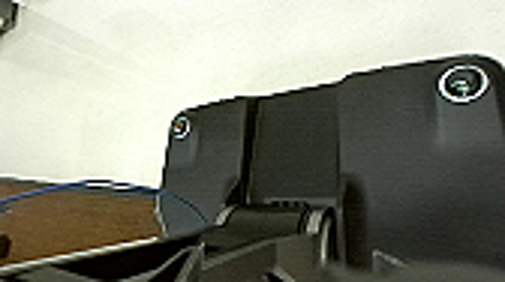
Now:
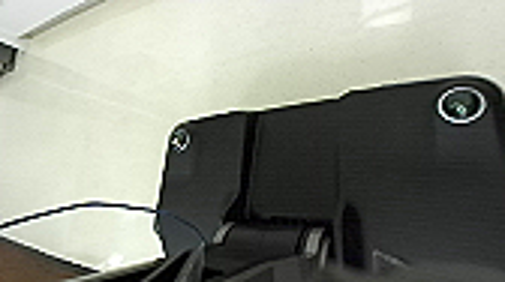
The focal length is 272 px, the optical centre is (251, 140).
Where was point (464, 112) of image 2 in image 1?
[466, 91]
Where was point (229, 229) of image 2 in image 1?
[232, 211]
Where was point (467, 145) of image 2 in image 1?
[468, 125]
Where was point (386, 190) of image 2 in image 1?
[386, 171]
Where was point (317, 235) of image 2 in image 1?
[317, 215]
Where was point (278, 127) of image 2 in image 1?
[278, 112]
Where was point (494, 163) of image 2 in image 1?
[495, 142]
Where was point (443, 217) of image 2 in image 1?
[443, 197]
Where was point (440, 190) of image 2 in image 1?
[441, 170]
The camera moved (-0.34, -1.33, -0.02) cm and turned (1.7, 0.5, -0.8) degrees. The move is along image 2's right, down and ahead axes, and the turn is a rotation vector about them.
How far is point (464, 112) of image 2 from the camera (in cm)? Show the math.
Match in image 1: (466, 91)
Lens distortion: small
Corrected for the turn = (466, 91) rotated by (-1.7, -0.5, 0.8) degrees = (462, 103)
Parallax in y = 103 - 112 = -9 px, too small to triangulate
Estimated depth ~ 38.3 cm
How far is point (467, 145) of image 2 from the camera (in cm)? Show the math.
Match in image 1: (468, 125)
Lens distortion: small
Corrected for the turn = (468, 125) rotated by (-1.7, -0.5, 0.8) degrees = (464, 136)
Parallax in y = 136 - 145 = -9 px, too small to triangulate
Estimated depth ~ 37.8 cm
